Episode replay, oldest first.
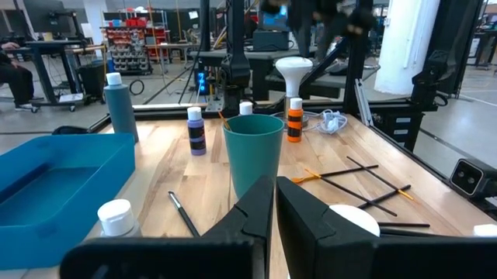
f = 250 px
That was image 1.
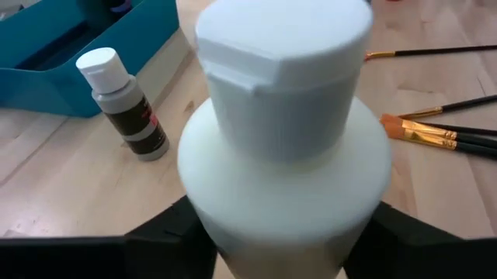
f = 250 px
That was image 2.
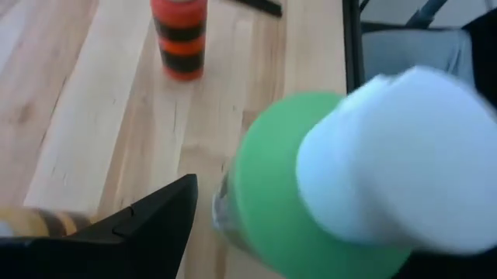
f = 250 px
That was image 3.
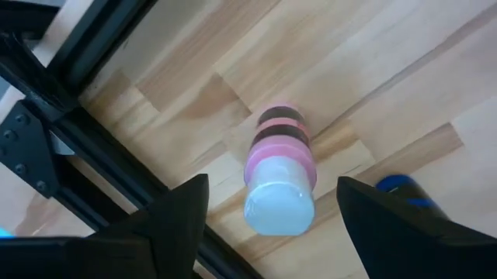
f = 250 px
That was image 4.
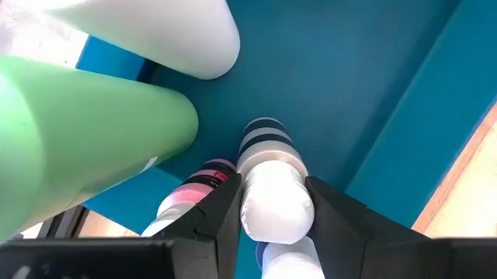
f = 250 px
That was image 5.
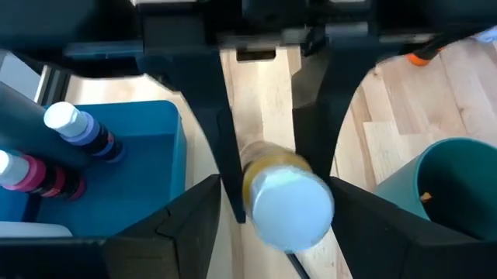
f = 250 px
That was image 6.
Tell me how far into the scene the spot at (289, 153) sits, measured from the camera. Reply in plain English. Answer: The camera sees the spot at (289, 153) at a depth of 106 mm.
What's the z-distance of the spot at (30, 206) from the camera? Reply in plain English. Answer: The spot at (30, 206) lies at roughly 281 mm from the camera.
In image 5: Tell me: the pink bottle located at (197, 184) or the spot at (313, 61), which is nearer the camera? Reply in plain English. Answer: Of the pink bottle located at (197, 184) and the spot at (313, 61), the one in front from the camera's view is the pink bottle located at (197, 184).
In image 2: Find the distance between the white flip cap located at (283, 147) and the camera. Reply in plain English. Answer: From the look of it, the white flip cap located at (283, 147) is 51 mm from the camera.
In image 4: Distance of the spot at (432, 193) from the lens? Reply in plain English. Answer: Seen from the camera, the spot at (432, 193) lies at a depth of 191 mm.
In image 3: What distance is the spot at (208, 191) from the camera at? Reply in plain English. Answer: From the lens, the spot at (208, 191) is about 185 mm away.
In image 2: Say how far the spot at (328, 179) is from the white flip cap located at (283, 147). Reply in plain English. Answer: The actual distance between the spot at (328, 179) and the white flip cap located at (283, 147) is close to 14 mm.
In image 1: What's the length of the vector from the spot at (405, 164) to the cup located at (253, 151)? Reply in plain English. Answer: Between the spot at (405, 164) and the cup located at (253, 151), the distance is 342 mm.
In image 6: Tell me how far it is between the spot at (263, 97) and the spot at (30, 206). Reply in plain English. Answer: Straight-line distance, the spot at (263, 97) to the spot at (30, 206): 303 mm.
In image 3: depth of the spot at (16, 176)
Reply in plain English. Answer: Along the camera's viewing axis, the spot at (16, 176) is 162 mm out.
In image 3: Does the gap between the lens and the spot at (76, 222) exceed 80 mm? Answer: yes
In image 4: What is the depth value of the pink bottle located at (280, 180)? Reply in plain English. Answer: In camera coordinates, the pink bottle located at (280, 180) has a depth of 89 mm.
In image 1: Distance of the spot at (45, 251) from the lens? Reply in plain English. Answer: The depth of the spot at (45, 251) is 281 mm.
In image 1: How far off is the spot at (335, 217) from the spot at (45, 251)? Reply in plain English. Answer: As the crow flies, the spot at (45, 251) to the spot at (335, 217) is 347 mm.
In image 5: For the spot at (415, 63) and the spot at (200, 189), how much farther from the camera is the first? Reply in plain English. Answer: Subtracting the depth of the spot at (200, 189) from that of the spot at (415, 63) gives 56 mm.
